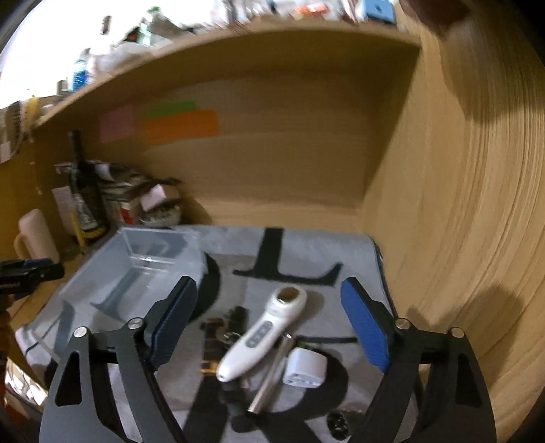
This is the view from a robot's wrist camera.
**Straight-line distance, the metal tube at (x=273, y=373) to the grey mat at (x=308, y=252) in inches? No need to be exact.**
The distance is about 9 in.

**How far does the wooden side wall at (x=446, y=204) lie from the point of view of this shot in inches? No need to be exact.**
Estimated at 6 in.

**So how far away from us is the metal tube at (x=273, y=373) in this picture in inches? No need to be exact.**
7 in or so.

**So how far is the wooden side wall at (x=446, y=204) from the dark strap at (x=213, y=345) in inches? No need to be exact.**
I get 11 in.

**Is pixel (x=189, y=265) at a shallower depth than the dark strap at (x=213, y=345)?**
no

